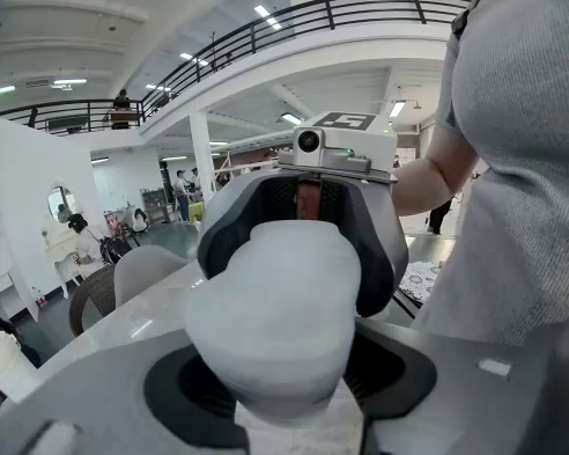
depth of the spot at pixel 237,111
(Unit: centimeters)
Roughly 391.6 centimeters.
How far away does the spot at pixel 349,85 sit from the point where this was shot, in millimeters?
2750 millimeters.
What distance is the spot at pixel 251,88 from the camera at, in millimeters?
2375 millimeters, roughly.
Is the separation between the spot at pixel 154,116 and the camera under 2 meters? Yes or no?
No.
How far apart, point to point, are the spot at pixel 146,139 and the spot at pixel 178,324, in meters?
~5.531 meters
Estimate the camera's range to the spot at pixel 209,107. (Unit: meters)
Maybe 2.800 meters.
